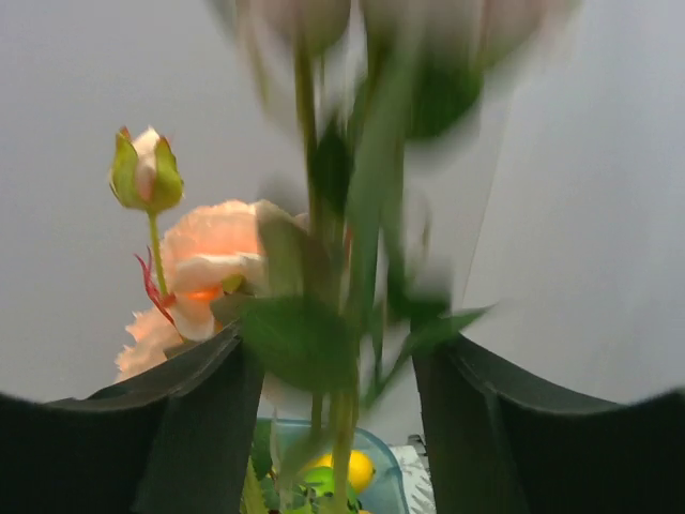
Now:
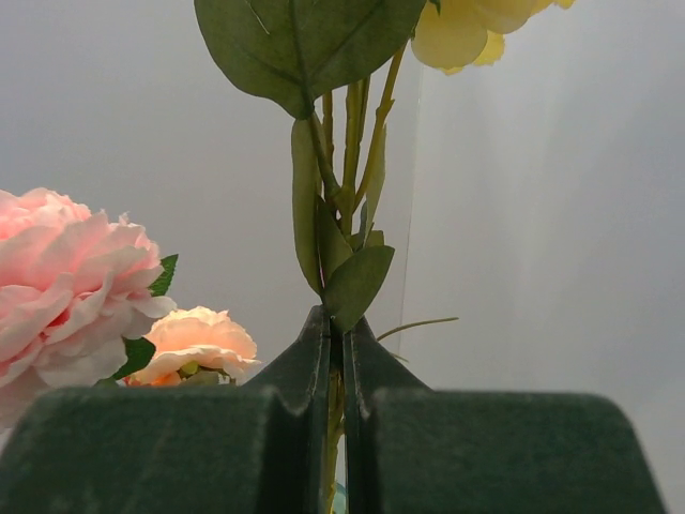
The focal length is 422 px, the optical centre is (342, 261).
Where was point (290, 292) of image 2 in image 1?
hidden
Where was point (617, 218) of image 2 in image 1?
out of view
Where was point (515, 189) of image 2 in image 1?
[666, 114]
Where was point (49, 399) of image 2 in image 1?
on the gripper
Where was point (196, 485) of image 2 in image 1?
on the gripper
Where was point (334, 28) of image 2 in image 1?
moved
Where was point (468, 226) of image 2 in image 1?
[581, 165]
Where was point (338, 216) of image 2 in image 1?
moved
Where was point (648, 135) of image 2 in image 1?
out of view
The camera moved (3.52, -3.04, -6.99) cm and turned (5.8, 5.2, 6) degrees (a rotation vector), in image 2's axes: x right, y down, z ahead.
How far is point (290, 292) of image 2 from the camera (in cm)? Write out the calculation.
In image 1: hidden, so can't triangulate
Depth ≈ 60.5 cm
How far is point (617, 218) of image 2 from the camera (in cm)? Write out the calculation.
In image 1: out of view, so can't triangulate
Depth ≈ 33.0 cm
